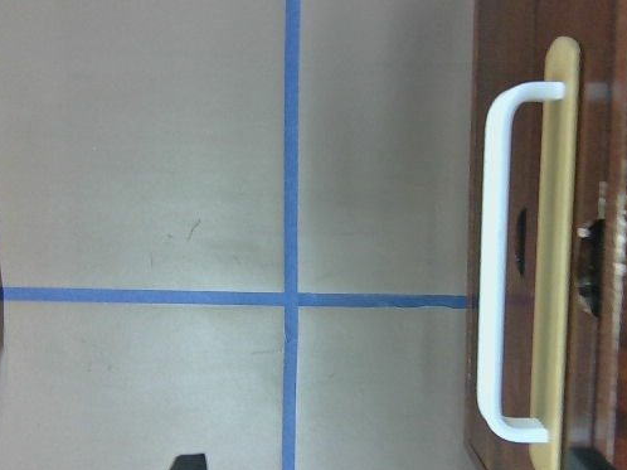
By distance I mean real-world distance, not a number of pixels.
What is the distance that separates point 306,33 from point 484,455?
31.5 centimetres

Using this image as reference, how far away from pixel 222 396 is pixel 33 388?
0.14 metres

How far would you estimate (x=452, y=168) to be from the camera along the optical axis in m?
0.42

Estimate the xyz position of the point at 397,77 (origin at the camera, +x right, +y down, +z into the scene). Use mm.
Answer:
(60, -112, 416)

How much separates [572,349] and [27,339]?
37.2 cm

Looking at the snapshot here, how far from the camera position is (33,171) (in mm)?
421

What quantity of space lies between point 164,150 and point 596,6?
289mm

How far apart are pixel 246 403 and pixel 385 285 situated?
139mm

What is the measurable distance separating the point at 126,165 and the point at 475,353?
11.10 inches

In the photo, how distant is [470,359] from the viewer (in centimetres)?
42.7

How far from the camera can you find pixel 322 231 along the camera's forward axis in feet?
1.40

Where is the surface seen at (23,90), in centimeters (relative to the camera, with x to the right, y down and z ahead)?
(-20.0, -10.0, 41.5)

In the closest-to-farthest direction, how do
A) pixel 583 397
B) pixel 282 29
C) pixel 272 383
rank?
pixel 583 397 < pixel 282 29 < pixel 272 383

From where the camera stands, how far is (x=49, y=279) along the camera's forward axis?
429mm

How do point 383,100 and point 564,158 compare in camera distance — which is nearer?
point 564,158

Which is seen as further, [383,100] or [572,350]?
[383,100]

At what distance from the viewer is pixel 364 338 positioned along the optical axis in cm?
43.6

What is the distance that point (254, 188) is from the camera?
423 millimetres

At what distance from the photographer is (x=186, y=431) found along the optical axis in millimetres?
442

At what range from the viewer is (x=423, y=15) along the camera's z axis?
41.2 cm

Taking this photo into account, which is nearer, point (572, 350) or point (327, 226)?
point (572, 350)

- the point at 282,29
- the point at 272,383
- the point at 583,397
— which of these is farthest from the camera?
the point at 272,383

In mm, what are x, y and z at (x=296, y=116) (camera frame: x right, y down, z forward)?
(-12, -84, 418)
